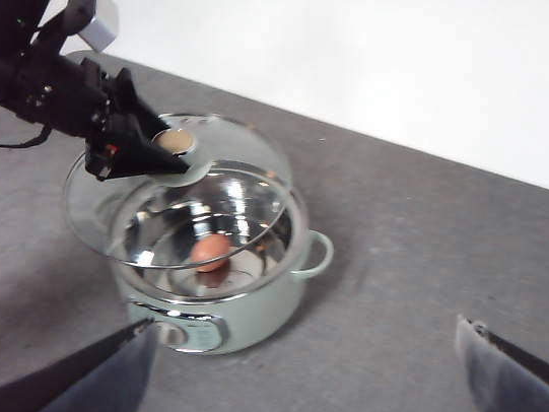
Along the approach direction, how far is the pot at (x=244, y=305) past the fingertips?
330 millimetres
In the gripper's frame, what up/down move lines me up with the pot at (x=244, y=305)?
176 millimetres down
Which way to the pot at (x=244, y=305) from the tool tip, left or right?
Left
